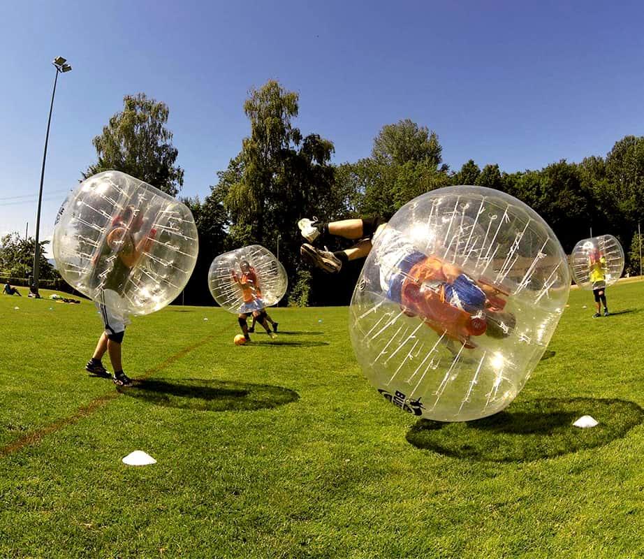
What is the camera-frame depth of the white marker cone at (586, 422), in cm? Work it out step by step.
Opposite edges: (572, 423), (598, 422)
Real size across the view ≈ 26.2 cm
Size in the image = √((598 - 572)² + (423 - 422)²) = 26 px
Focal length ≈ 470 px
Depth = focal length × real size / size in the image = 470 × 26.2 / 26 = 473.6 cm
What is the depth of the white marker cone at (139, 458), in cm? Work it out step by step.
Opposite edges: (121, 459), (155, 459)
Real size across the view ≈ 29.5 cm
Size in the image = 155 - 121 = 34 px
Depth = focal length × real size / size in the image = 470 × 29.5 / 34 = 407.8 cm
